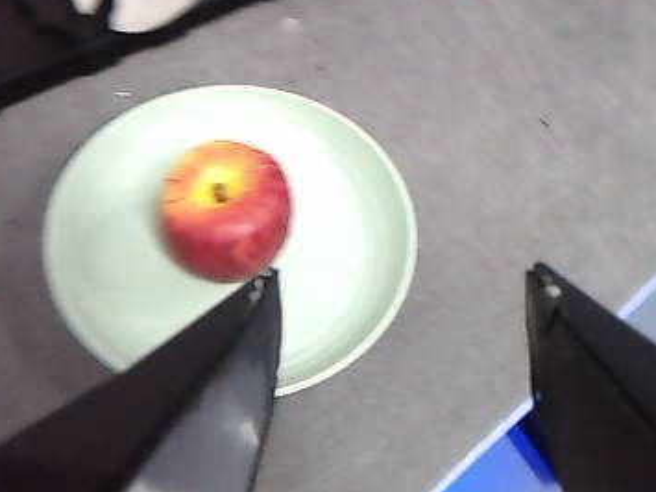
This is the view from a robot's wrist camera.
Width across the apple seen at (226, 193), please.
Looks like 6.5 cm.
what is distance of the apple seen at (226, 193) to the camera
I'd say 43.1 cm.
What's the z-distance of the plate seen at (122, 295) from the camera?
The depth is 44.9 cm.
